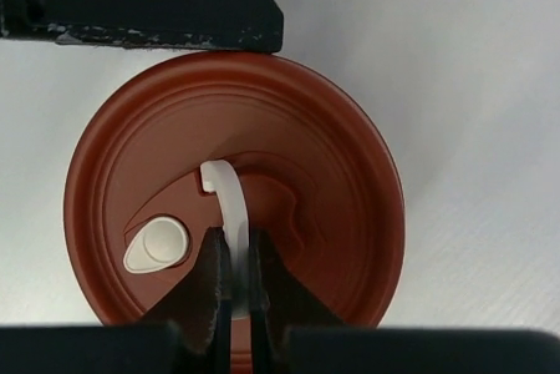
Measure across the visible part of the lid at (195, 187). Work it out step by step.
Actual size ≈ 10.7 cm
Edges: (66, 187), (400, 189)
Size in the image = sqrt((400 - 66)^2 + (189 - 187)^2) = 334 px
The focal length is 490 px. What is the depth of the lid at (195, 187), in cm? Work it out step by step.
Distance = focal length * actual size / size in the image = 490 * 10.7 / 334 = 15.7 cm
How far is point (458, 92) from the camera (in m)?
0.19
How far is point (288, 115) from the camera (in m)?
0.14
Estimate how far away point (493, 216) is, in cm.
19.7
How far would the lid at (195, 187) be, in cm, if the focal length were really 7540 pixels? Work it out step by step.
Distance = focal length * actual size / size in the image = 7540 * 10.7 / 334 = 241.6 cm
